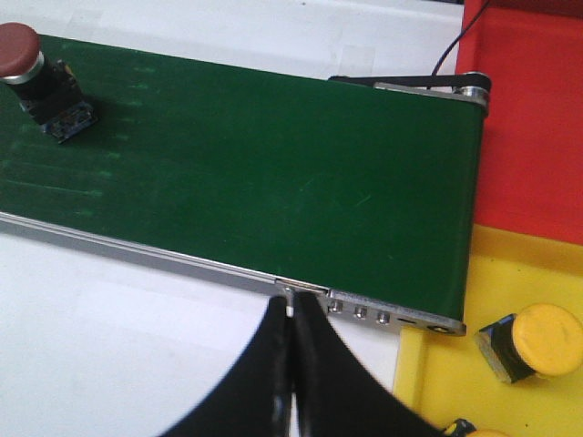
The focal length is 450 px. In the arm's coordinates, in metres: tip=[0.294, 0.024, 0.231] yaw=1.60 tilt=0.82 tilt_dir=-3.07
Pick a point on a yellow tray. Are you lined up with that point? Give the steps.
Yellow tray: pixel (509, 282)
Where the gripper would land, going straight down: (314, 392)
Gap right in the picture ~ 0.144 m
Gap up in the picture ~ 0.072 m
Picture right, in the arm's axes = (cos(yaw), sin(yaw)) = (cos(1.60), sin(1.60)) = (-0.029, 1.000)
Picture up, in the arm's axes = (-sin(yaw), cos(yaw)) = (-1.000, -0.029)
Move = gap right * picture right + gap up * picture up = 0.144 * (-0.029, 1.000) + 0.072 * (-1.000, -0.029) = (-0.076, 0.142) m
New position = tip + move = (0.294, 0.024) + (-0.076, 0.142) = (0.218, 0.166) m
Distance to move = sqrt((-0.076)**2 + 0.142**2) = 0.161 m
Lined up (within 0.02 m)? 0.161 >= 0.02, so no
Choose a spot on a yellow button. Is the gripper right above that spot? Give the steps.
Yellow button: pixel (537, 341)
Where the gripper would land, going straight down: (314, 392)
Gap right in the picture ~ 0.122 m
Gap up in the picture ~ 0.018 m
Picture right, in the arm's axes = (cos(yaw), sin(yaw)) = (cos(1.60), sin(1.60)) = (-0.029, 1.000)
Picture up, in the arm's axes = (-sin(yaw), cos(yaw)) = (-1.000, -0.029)
Move = gap right * picture right + gap up * picture up = 0.122 * (-0.029, 1.000) + 0.018 * (-1.000, -0.029) = (-0.022, 0.121) m
New position = tip + move = (0.294, 0.024) + (-0.022, 0.121) = (0.272, 0.145) m
Distance to move = sqrt((-0.022)**2 + 0.121**2) = 0.123 m
Lined up (within 0.02 m)? 0.123 >= 0.02, so no
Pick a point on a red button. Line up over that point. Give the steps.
Red button: pixel (35, 78)
Where the gripper would land, going straight down: (314, 392)
Gap right in the picture ~ -0.157 m
Gap up in the picture ~ 0.168 m
Picture right, in the arm's axes = (cos(yaw), sin(yaw)) = (cos(1.60), sin(1.60)) = (-0.029, 1.000)
Picture up, in the arm's axes = (-sin(yaw), cos(yaw)) = (-1.000, -0.029)
Move = gap right * picture right + gap up * picture up = -0.157 * (-0.029, 1.000) + 0.168 * (-1.000, -0.029) = (-0.163, -0.162) m
New position = tip + move = (0.294, 0.024) + (-0.163, -0.162) = (0.131, -0.138) m
Distance to move = sqrt((-0.163)**2 + (-0.162)**2) = 0.230 m
Lined up to begin with (within 0.02 m)? 0.230 >= 0.02, so no
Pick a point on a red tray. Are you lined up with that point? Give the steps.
Red tray: pixel (537, 119)
Where the gripper would land, going straight down: (314, 392)
Gap right in the picture ~ 0.195 m
Gap up in the picture ~ 0.208 m
Picture right, in the arm's axes = (cos(yaw), sin(yaw)) = (cos(1.60), sin(1.60)) = (-0.029, 1.000)
Picture up, in the arm's axes = (-sin(yaw), cos(yaw)) = (-1.000, -0.029)
Move = gap right * picture right + gap up * picture up = 0.195 * (-0.029, 1.000) + 0.208 * (-1.000, -0.029) = (-0.214, 0.189) m
New position = tip + move = (0.294, 0.024) + (-0.214, 0.189) = (0.080, 0.213) m
Distance to move = sqrt((-0.214)**2 + 0.189**2) = 0.286 m
Lined up (within 0.02 m)? 0.286 >= 0.02, so no
